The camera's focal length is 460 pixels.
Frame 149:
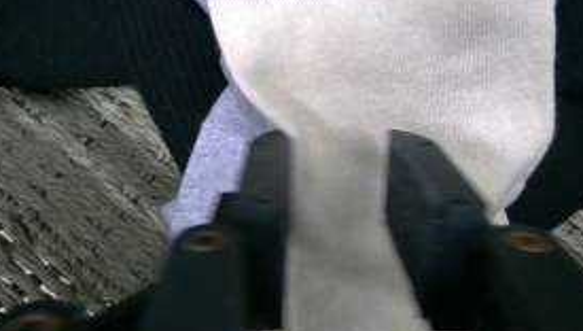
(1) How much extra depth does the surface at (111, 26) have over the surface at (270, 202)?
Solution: Approximately 2.8 inches
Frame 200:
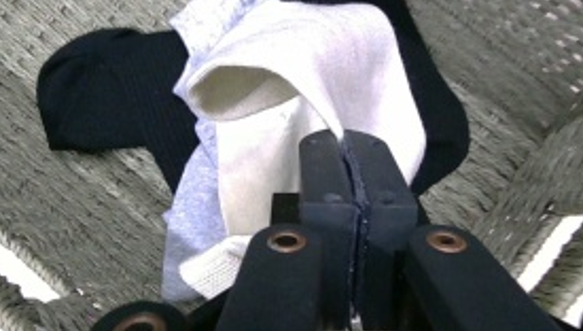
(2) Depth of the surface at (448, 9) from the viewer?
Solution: Approximately 11.2 inches
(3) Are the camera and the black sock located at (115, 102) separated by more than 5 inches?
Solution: Yes
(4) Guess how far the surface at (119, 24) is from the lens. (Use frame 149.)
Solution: Approximately 5.8 inches
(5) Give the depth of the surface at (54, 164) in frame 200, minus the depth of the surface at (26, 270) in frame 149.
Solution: 5.1 inches
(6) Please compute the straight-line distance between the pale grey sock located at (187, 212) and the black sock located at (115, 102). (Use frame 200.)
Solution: Approximately 3.2 inches
